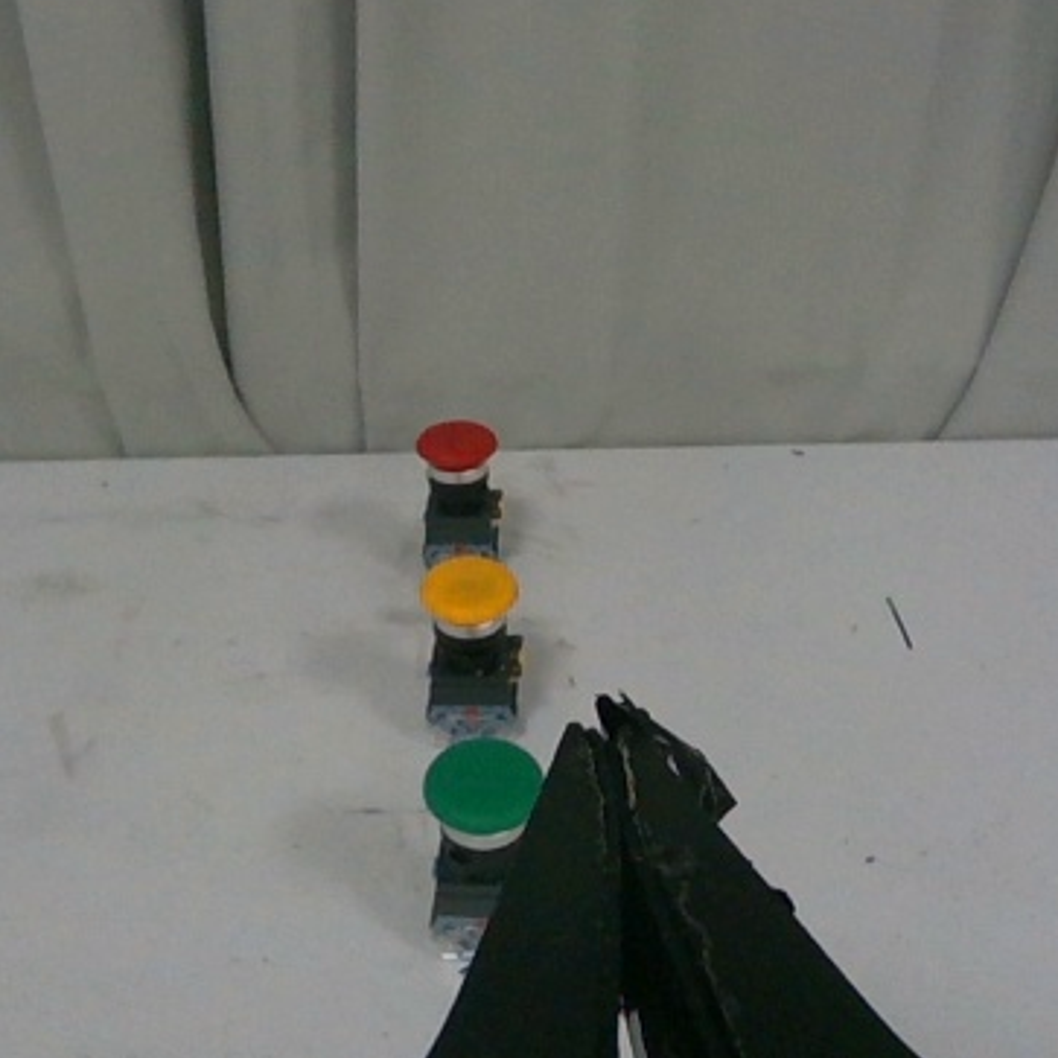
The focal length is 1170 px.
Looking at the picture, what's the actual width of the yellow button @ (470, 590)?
36 mm, roughly.
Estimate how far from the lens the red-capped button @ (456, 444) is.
The depth is 540 mm.
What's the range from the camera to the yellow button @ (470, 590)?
445 mm, roughly.
